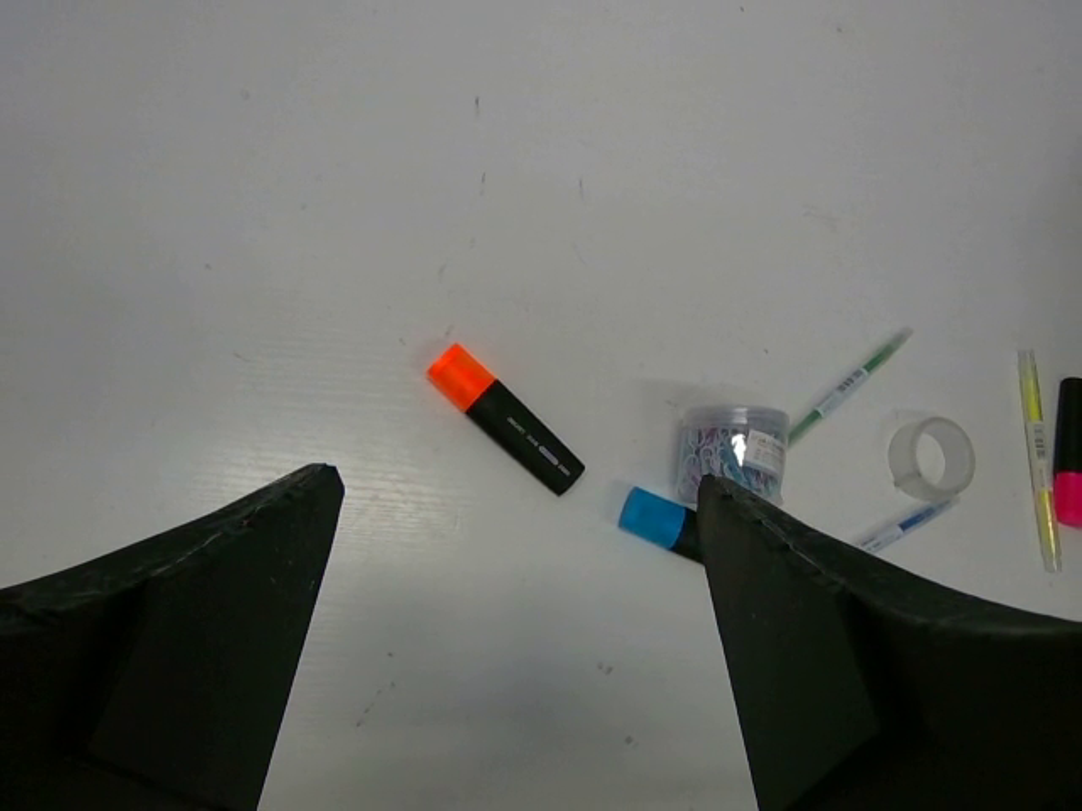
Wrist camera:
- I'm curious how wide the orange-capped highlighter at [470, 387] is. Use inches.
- 1.0 inches.
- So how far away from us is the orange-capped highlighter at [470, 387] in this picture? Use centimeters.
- 37.0 centimeters.
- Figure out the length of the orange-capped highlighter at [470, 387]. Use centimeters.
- 10.2 centimeters.
